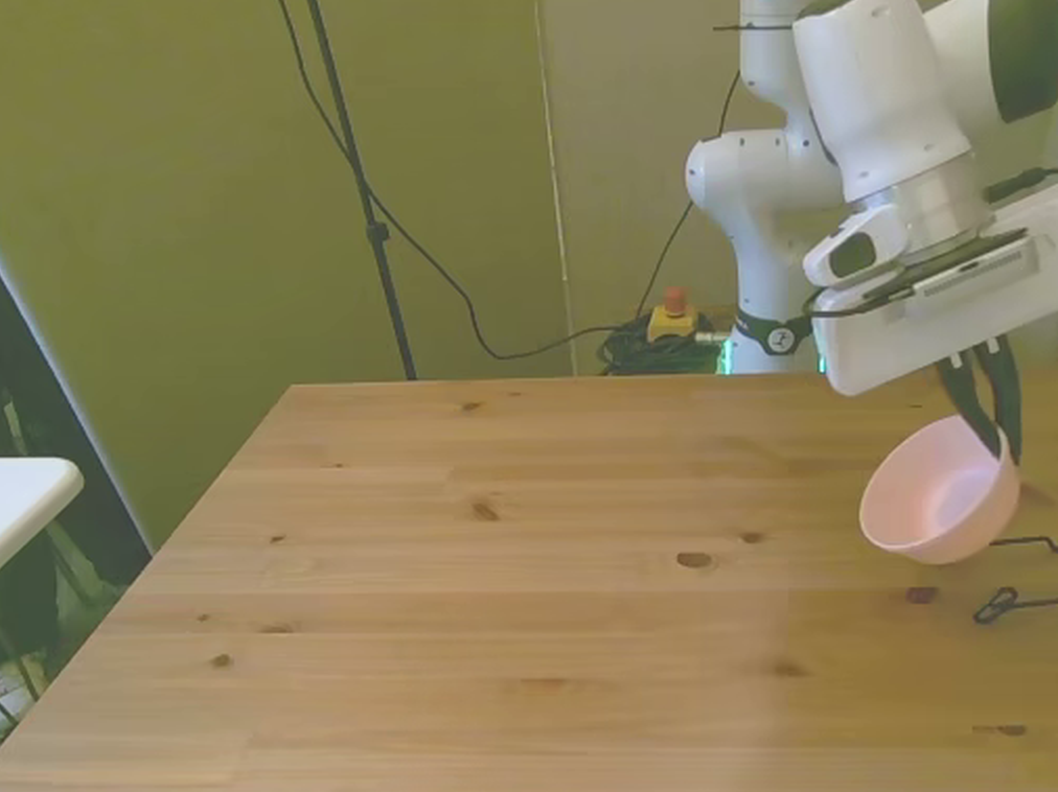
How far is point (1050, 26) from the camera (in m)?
0.540
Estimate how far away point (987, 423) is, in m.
0.593
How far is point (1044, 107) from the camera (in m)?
0.581
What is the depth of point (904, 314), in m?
0.571
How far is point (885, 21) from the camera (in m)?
0.505
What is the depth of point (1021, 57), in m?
0.549
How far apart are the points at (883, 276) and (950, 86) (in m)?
0.124
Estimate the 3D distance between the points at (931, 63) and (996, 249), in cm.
12.8
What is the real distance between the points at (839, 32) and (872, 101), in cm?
4.6
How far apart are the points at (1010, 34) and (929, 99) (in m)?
0.089
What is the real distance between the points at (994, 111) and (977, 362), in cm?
17.6
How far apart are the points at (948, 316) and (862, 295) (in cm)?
6.2
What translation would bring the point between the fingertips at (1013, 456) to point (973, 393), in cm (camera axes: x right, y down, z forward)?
-3.7, -4.5, -2.1
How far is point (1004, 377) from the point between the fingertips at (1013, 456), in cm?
6.4
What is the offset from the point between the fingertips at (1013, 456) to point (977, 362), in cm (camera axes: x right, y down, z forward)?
-3.6, -6.7, -2.7
